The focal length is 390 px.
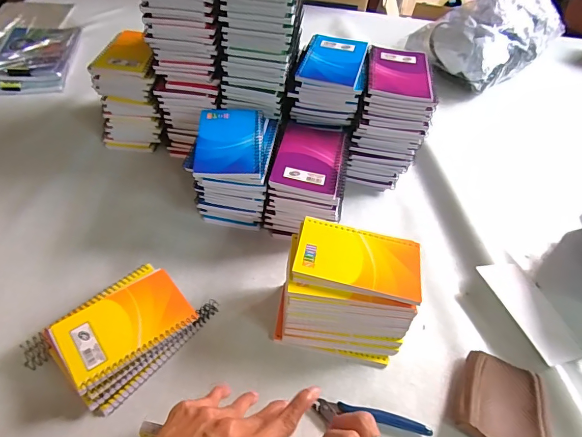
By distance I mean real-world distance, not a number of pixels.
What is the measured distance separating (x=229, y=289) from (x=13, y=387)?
0.817 feet

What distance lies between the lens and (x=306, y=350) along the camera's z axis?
45.4 cm

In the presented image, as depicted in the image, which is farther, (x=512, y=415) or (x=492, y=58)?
(x=492, y=58)

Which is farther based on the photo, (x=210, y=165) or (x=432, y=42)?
(x=432, y=42)

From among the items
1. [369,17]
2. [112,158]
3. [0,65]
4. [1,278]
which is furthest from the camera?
[369,17]

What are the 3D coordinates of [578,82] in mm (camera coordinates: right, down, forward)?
(736, -350, 1087)

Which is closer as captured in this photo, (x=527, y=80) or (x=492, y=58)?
(x=492, y=58)

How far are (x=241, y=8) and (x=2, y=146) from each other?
0.457m

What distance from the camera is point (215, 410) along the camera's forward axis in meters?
0.295

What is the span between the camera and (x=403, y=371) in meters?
0.451

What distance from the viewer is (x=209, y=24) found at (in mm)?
491

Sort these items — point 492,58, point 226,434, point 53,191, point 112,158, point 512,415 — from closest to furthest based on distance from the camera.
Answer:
point 226,434 < point 512,415 < point 53,191 < point 112,158 < point 492,58

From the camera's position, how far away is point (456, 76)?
2.935 ft

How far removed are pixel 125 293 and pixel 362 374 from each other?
0.279 metres

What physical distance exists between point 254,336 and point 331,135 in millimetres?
313

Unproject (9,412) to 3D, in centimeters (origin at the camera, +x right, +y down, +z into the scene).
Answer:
(-27.7, 19.1, 35.9)

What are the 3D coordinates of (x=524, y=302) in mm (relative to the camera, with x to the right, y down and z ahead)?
(287, 105, 516)

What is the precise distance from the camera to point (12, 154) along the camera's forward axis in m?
0.591

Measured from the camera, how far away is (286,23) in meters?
0.485

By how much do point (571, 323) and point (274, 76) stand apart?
0.493 metres

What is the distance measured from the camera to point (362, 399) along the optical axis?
1.391 ft

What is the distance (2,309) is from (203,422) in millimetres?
319

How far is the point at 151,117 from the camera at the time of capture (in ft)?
2.040
